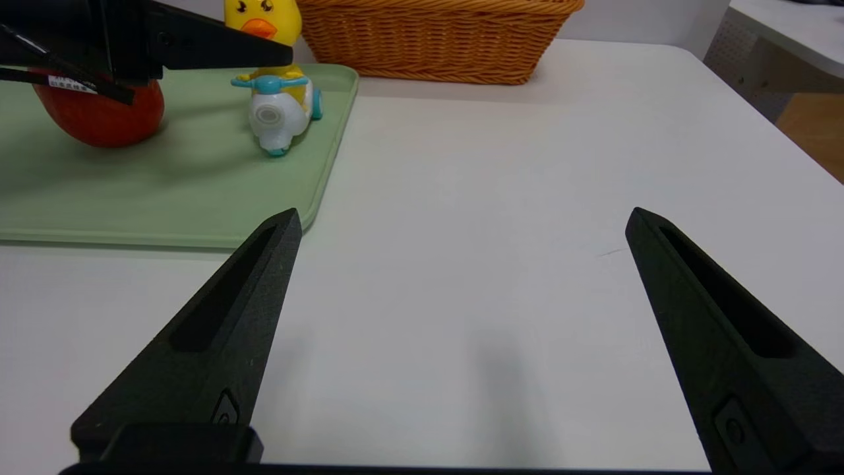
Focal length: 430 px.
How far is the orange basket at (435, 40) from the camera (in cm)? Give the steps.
Actual size ~ 23.7 cm
Opposite edges: (307, 42), (550, 42)
Size in pixels = 550 - 307 = 243 px
Depth = focal length * actual size / size in pixels = 430 * 23.7 / 243 = 41.9 cm
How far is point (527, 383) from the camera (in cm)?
20.2
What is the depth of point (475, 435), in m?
0.184
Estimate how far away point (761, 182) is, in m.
0.333
